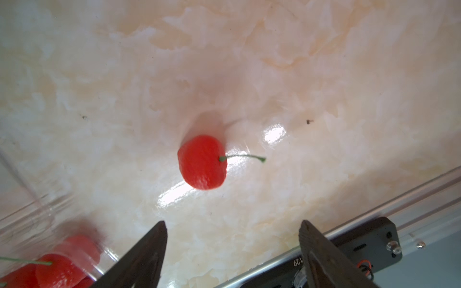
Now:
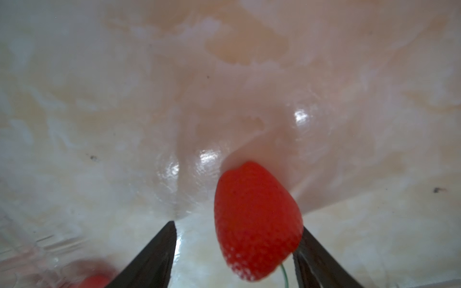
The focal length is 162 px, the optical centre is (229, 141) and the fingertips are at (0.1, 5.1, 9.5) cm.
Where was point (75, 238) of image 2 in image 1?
[64, 195]
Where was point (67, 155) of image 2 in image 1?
[66, 116]
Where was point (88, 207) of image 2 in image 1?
[78, 161]
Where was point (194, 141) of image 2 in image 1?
[149, 99]
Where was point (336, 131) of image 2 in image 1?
[231, 85]
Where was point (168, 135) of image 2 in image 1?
[132, 96]
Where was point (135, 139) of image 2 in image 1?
[112, 101]
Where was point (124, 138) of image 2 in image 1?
[105, 101]
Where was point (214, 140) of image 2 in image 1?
[161, 97]
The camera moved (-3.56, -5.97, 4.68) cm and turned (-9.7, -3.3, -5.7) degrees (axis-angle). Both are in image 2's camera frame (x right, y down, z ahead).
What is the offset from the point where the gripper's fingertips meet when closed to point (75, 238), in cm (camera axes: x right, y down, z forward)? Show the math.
In image 1: (64, 195)
Lens distortion: small
Without the rotation = (64, 195) rotated by (9.7, 3.3, 5.7) degrees = (84, 149)
Disparity in y = 149 - 238 = -89 px
Pixels from centre = 149 - 141 = 8 px
Depth = (focal length × move down - pixels from centre × move ahead) / disparity = (162 × (-5.97) - 8 × 4.68) / (-89) = (-967.14 - 37.44) / (-89) = -1004.58 / (-89) = 11.3 cm
Right of the camera ≈ -10.9 cm
Down from the camera ≈ 6.4 cm
Offset = (right, down, depth) - fingertips = (-10.9, 6.4, 11.3) - (0.1, 5.1, 9.5) = (-11.0, 1.3, 1.8) cm
Between the fingers? no
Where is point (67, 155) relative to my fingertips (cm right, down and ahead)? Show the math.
In image 1: (66, 116)
Lens distortion: small
Without the rotation = (66, 116) rotated by (9.7, 3.3, 5.7) degrees = (81, 73)
Disparity in y = 73 - 155 = -82 px
Pixels from centre = 73 - 141 = -68 px
Depth = (focal length × move down - pixels from centre × move ahead) / disparity = (162 × (-5.97) - (-68) × 4.68) / (-82) = (-967.14 - (-318.24)) / (-82) = -648.9 / (-82) = 7.9 cm
Right of the camera = (x - centre x) × depth / focal length = (67 - 229) × 7.9 / 162 = -7.9 cm
Down from the camera = (y - centre y) × depth / focal length = (155 - 141) × 7.9 / 162 = 0.7 cm
Offset = (right, down, depth) - fingertips = (-7.9, 0.7, 7.9) - (0.1, 5.1, 9.5) = (-8.0, -4.4, -1.6) cm
Between the fingers? no
